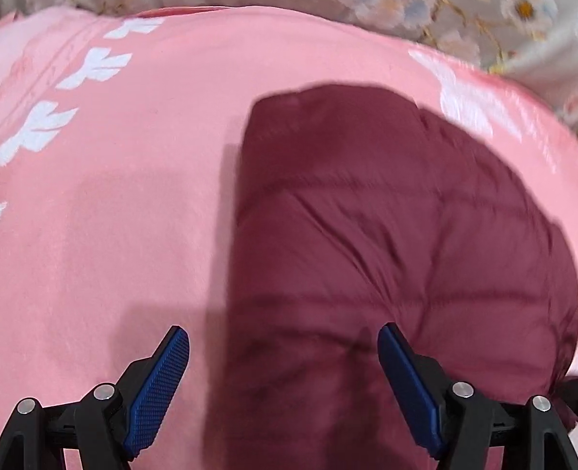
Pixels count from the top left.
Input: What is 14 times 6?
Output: 14 times 6 is 84.
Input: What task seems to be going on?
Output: Handling or folding a garment
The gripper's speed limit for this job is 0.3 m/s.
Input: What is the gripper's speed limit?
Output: The gripper's speed limit is 0.3 m/s.
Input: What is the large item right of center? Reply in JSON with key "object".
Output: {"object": "maroon quilted garment"}
Input: distance between the dark maroon quilted puffer garment @ (380, 267) and the pink fleece blanket @ (89, 218) (cm)?
Output: 21.2 cm
Input: How far is the dark maroon quilted puffer garment @ (380, 267) from me, looking through this camera (cm)?
Output: 14.9 cm
Input: Depth to the pink fleece blanket @ (89, 218), please. Give it in cm.
Output: 19.9 cm
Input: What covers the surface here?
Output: Pink fabric with white shapes
